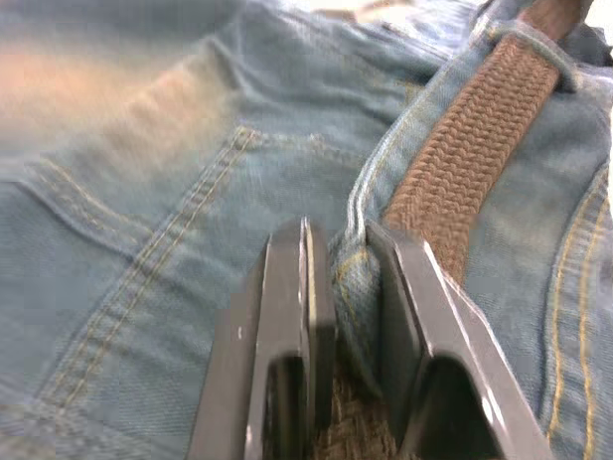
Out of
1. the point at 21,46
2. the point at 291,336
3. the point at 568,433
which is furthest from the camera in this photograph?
the point at 21,46

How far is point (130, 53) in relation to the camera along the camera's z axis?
0.528 ft

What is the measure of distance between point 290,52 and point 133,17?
7.8 centimetres

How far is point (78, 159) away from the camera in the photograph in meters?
0.116

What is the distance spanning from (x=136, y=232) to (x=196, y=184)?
0.022 meters

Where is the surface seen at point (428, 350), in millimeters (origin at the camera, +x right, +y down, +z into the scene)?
(18, 18, 58)

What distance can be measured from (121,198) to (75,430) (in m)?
0.061

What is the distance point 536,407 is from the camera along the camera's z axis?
84 millimetres

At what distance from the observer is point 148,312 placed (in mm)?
96

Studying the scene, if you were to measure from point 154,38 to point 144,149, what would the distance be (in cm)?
7.0

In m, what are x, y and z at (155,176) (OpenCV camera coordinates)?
(-0.048, -0.017, 0.122)

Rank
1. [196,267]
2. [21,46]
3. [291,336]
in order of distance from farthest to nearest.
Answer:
[21,46] → [196,267] → [291,336]

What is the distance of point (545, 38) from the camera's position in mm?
137

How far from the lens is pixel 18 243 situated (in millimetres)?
98

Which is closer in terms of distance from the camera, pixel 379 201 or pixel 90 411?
pixel 90 411

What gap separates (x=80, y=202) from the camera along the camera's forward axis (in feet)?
0.357

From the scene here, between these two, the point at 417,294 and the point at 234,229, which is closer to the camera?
the point at 417,294

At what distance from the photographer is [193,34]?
160 millimetres

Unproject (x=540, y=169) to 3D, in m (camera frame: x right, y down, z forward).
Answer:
(0.079, -0.020, 0.130)

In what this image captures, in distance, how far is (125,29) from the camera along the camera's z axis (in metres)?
0.169

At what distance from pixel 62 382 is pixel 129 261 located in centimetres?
3.2

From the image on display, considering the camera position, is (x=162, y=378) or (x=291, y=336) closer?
(x=291, y=336)

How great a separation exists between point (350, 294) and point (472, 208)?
5.4 cm
